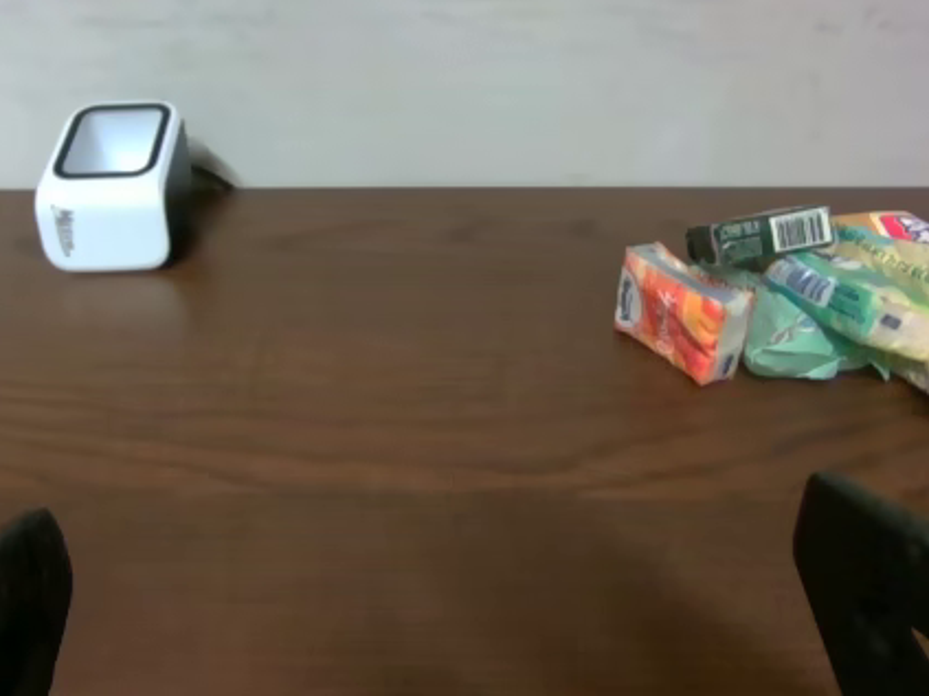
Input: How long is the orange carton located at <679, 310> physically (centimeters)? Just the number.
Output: 7.1
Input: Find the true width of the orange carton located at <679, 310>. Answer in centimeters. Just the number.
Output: 5.0
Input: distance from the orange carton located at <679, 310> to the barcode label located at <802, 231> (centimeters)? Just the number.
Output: 8.6
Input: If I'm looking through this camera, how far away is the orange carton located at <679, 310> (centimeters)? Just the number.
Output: 36.8
